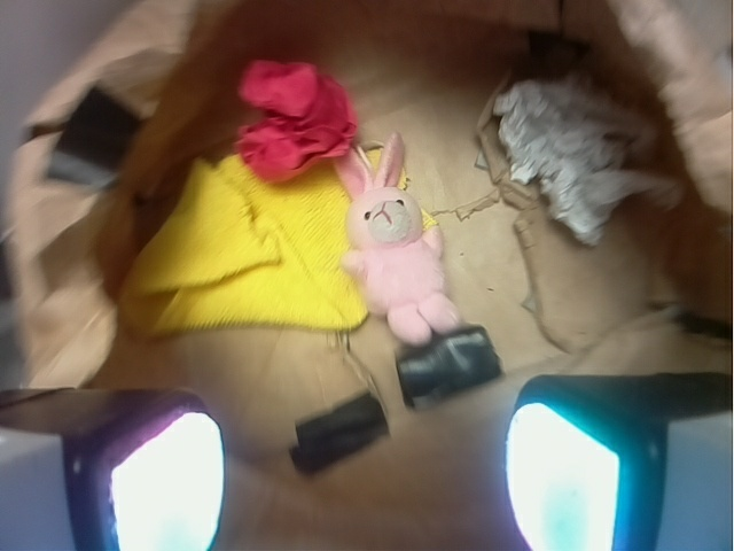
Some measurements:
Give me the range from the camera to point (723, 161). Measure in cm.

About 9.0 cm.

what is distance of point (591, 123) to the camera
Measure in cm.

About 16.1 cm.

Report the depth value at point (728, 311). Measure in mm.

About 123 mm.

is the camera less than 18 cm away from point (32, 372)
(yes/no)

Yes.

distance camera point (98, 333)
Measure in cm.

About 10.9 cm.

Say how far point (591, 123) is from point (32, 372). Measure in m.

About 0.235 m.

